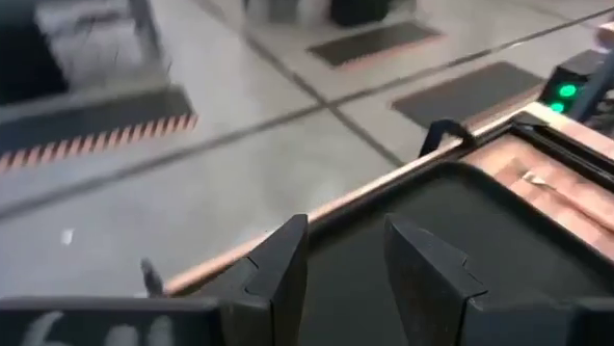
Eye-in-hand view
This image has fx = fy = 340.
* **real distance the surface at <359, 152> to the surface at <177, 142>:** 1.09 meters
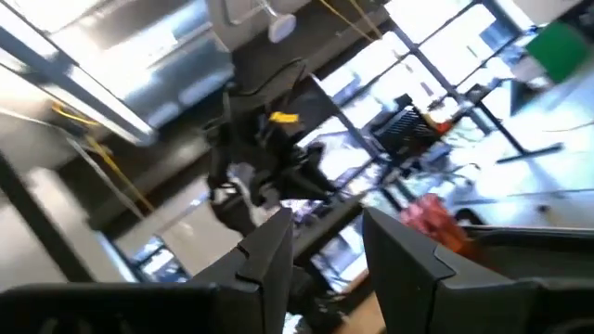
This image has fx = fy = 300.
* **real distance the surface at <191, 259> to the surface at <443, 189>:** 3.06 meters
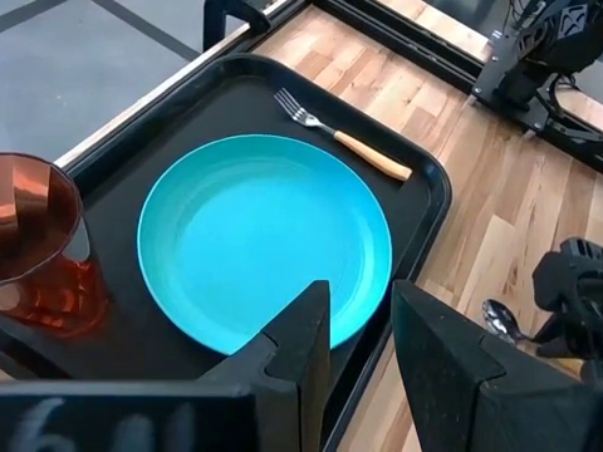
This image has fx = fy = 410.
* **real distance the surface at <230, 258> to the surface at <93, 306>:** 0.13 meters
